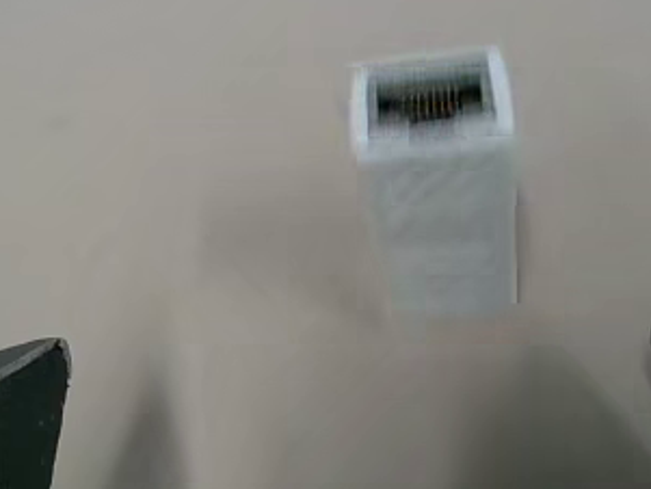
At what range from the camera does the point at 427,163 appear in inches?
4.12

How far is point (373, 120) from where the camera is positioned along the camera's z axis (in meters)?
0.109

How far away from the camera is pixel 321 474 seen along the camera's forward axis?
0.110m

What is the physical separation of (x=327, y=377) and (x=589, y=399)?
0.035 metres

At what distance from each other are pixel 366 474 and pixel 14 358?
4.7cm

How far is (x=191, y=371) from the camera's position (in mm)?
123

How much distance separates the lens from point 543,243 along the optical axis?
127 mm

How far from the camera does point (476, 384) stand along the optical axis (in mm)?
116

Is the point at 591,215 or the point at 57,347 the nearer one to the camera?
the point at 57,347

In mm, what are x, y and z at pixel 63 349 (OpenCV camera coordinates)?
(-30, 12, 95)

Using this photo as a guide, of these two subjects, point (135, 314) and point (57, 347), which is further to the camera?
point (135, 314)

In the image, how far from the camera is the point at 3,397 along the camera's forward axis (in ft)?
0.255

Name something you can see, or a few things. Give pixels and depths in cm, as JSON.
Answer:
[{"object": "white coupler", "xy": [433, 178], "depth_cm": 10.6}]

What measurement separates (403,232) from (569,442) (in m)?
0.034

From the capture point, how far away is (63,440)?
0.392ft

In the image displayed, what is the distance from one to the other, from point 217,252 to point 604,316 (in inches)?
2.38

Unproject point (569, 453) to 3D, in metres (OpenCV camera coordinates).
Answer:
(0.030, 0.026, 0.106)

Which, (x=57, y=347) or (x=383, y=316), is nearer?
(x=57, y=347)
